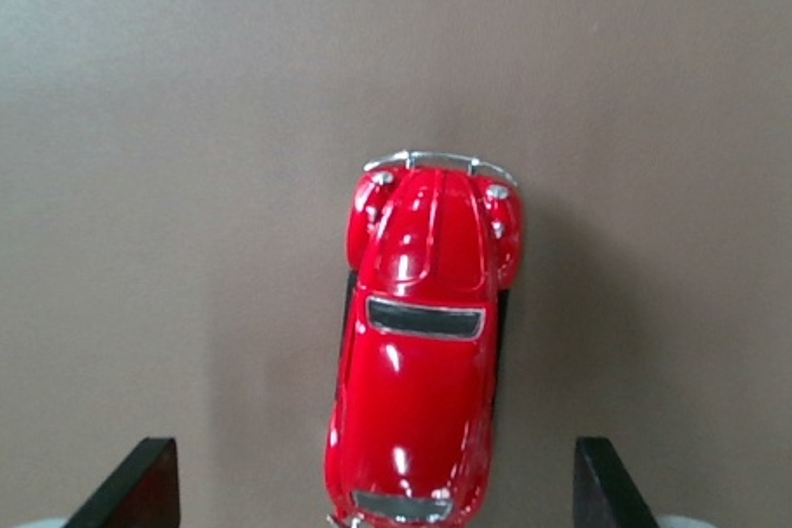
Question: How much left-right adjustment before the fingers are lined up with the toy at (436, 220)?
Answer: Right by 0.6 inches

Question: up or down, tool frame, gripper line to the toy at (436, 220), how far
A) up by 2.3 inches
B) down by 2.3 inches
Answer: A

